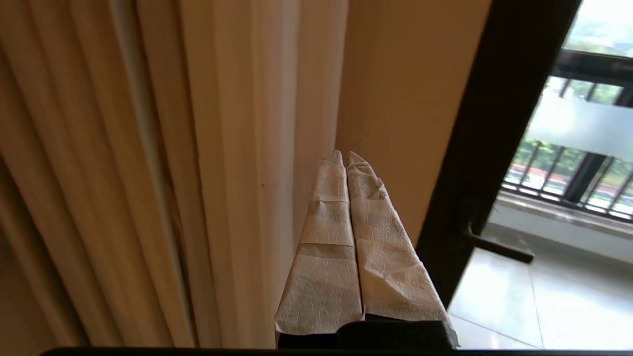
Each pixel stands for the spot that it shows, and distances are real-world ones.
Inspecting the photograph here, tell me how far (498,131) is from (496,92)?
0.203 feet

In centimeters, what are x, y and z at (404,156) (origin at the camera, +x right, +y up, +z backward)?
(13.0, 5.0, -50.3)

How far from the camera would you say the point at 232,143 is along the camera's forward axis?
16.84 inches

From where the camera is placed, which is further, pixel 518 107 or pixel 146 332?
pixel 146 332

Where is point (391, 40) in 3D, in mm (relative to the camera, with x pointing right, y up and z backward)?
(97, 204, -443)

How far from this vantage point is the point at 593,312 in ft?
5.256

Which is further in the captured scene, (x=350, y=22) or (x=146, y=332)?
(x=146, y=332)

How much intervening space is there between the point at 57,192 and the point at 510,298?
6.126 ft

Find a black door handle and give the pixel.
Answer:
(499,245)

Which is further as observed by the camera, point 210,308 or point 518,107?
point 210,308

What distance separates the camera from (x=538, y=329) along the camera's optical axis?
1.527 m

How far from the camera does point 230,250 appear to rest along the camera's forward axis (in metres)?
0.538

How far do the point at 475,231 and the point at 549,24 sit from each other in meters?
0.336

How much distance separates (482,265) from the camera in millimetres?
1800

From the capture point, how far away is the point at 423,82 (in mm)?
450

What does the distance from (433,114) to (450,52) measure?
0.275ft

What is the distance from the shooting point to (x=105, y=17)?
352 millimetres

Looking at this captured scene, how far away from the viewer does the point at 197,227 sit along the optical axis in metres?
0.565
